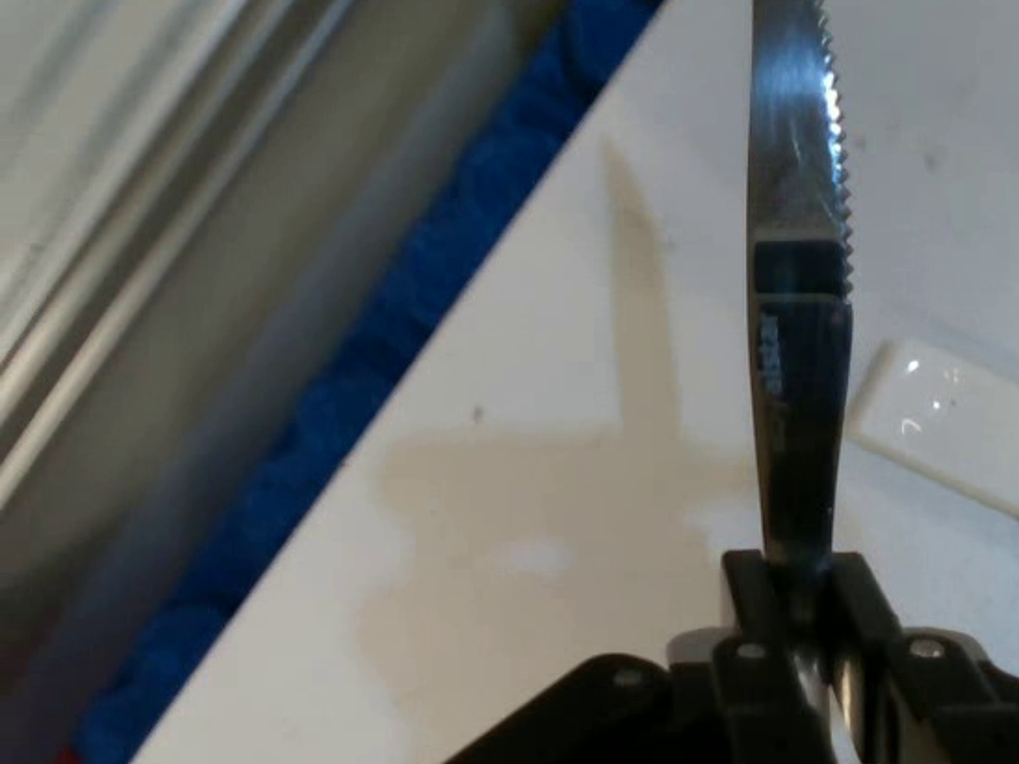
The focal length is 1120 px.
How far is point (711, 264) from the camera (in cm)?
34.0
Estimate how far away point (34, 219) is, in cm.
39.6
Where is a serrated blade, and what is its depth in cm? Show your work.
Pixel: (799, 217)
Endpoints: (748, 273), (847, 273)
Apparent size = 847 − 748 = 99 px
Real size ≈ 1.3 cm
Distance = focal length × real size / apparent size = 1120 × 1.3 / 99 = 14.7 cm
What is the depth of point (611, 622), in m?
0.335
